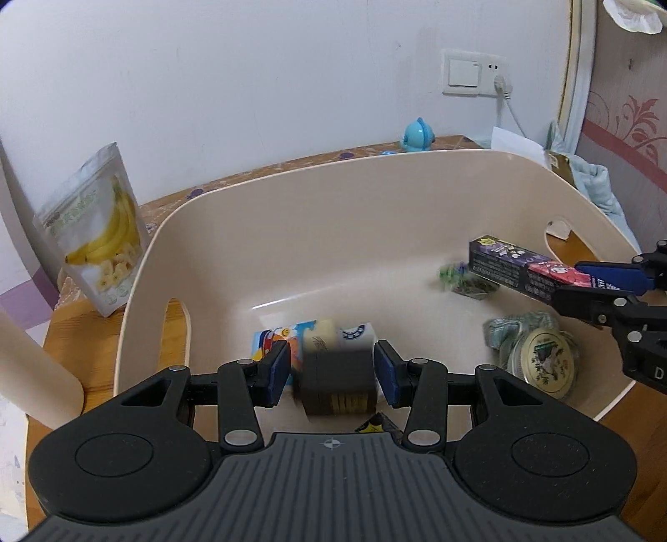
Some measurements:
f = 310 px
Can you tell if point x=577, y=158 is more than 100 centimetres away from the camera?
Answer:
No
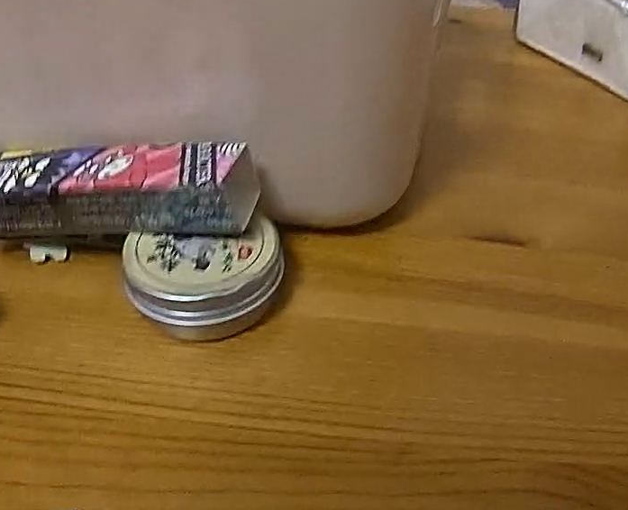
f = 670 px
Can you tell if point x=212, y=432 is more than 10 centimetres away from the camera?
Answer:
Yes
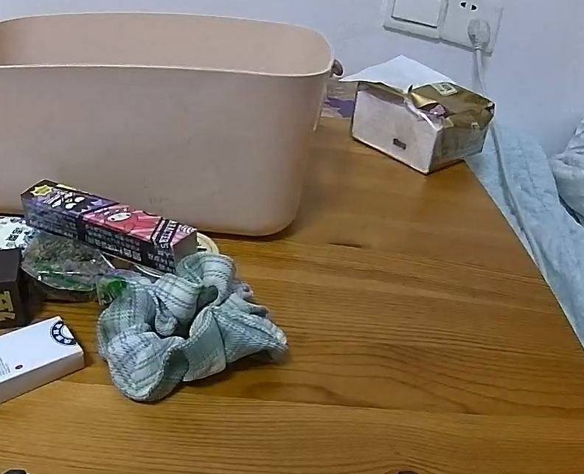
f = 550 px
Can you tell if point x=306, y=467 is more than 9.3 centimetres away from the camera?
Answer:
Yes
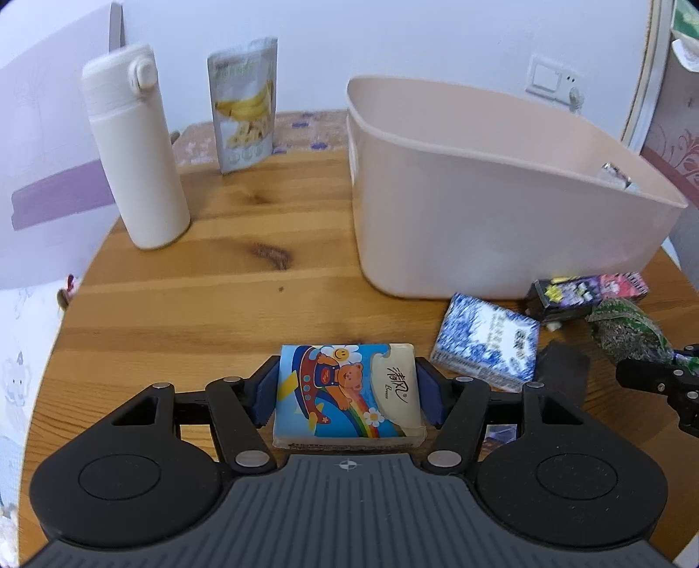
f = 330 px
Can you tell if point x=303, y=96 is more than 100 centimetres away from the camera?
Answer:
No
